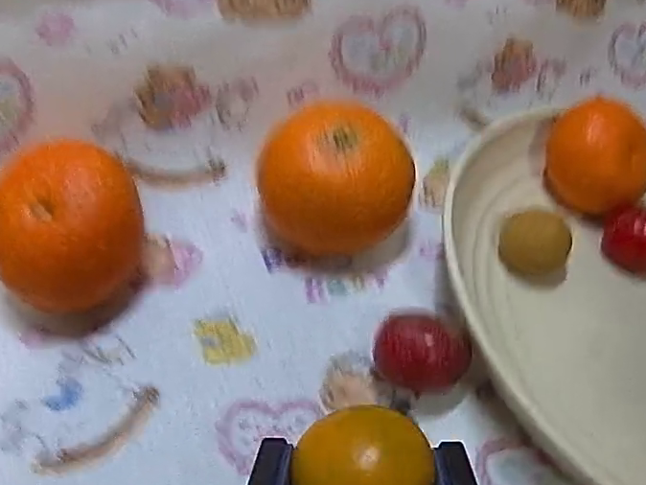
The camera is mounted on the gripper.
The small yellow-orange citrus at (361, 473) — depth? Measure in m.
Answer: I'd say 0.103 m.
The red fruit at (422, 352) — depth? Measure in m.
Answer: I'd say 0.150 m.
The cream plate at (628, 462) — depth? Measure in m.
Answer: I'd say 0.153 m.
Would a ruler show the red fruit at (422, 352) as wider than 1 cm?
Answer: Yes.
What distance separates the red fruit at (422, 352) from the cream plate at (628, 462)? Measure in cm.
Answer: My estimate is 7.0 cm.
